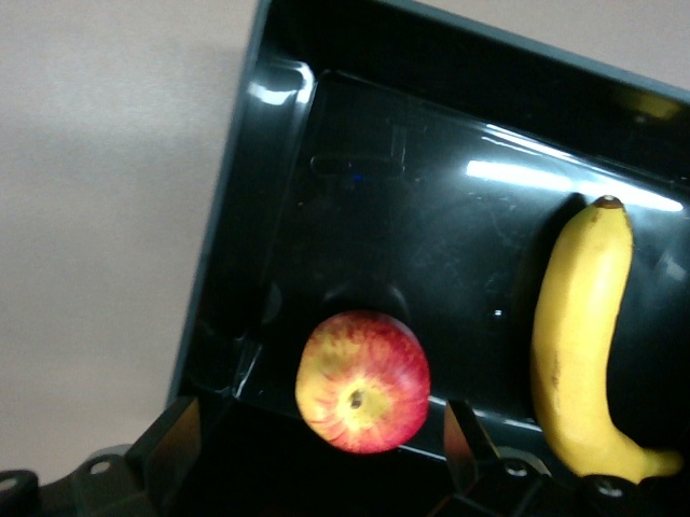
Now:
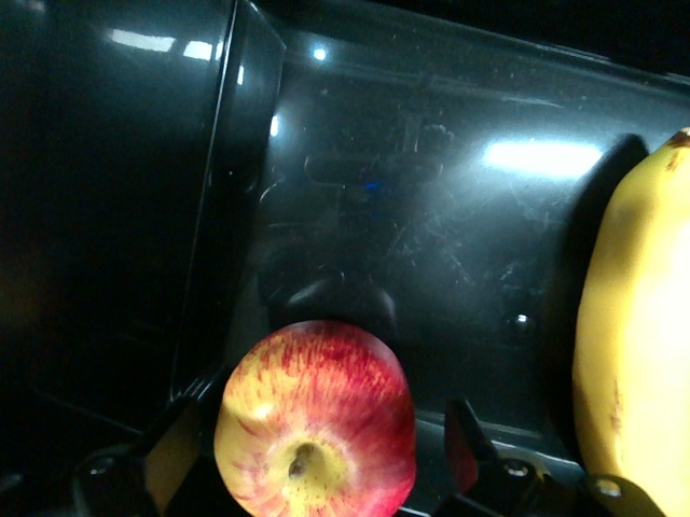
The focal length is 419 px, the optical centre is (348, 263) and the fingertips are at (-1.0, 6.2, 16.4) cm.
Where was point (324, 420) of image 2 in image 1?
[376, 371]
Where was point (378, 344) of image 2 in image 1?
[403, 326]
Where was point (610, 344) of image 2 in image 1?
[554, 329]
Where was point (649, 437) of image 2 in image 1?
[574, 390]
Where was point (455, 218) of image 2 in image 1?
[456, 242]
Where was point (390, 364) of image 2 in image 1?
[414, 338]
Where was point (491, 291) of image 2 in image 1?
[477, 293]
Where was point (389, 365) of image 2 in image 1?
[413, 339]
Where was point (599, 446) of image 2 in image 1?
[544, 395]
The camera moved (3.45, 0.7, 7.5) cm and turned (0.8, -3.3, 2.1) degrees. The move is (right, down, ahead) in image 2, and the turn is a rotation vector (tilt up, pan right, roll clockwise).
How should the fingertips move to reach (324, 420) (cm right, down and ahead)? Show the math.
Same point in image 1: (376, 371)
Lens distortion: small
With the camera's turn undone = (376, 371) rotated by (-0.8, 3.3, -2.1) degrees = (405, 376)
Disparity in x = 405 − 324 = 81 px
Pixels from centre = 405 − 348 = 57 px
Depth = (focal length × move right − pixels from centre × move ahead) / disparity = (419 × 3.45 − 57 × 7.5) / 81 = (1445.55 − 427.5) / 81 = 1018.05 / 81 = 12.6 cm
Right of the camera = (x − centre x) × depth / focal length = (324 − 348) × 12.6 / 419 = -0.7 cm
Down from the camera = (y − centre y) × depth / focal length = (420 − 263) × 12.6 / 419 = 4.7 cm
From the fingertips = (right, down, depth) − fingertips = (-0.7, 4.7, 12.6) − (-1.0, 6.2, 16.4) = (0.3, -1.5, -3.8) cm
Would closing now pinch that exact spot? maybe
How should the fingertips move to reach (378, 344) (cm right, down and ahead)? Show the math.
Same point in image 1: (403, 326)
Lens distortion: small
With the camera's turn undone = (403, 326) rotated by (-0.8, 3.3, -2.1) degrees = (430, 330)
Disparity in x = 430 − 378 = 52 px
Pixels from centre = 430 − 348 = 82 px
Depth = (focal length × move right − pixels from centre × move ahead) / disparity = (419 × 3.45 − 82 × 7.5) / 52 = (1445.55 − 615) / 52 = 830.55 / 52 = 16.0 cm
Right of the camera = (x − centre x) × depth / focal length = (378 − 348) × 16.0 / 419 = 1.1 cm
Down from the camera = (y − centre y) × depth / focal length = (344 − 263) × 16.0 / 419 = 3.1 cm
From the fingertips = (right, down, depth) − fingertips = (1.1, 3.1, 16.0) − (-1.0, 6.2, 16.4) = (2.1, -3.1, -0.4) cm
Would closing now pinch that exact spot? no
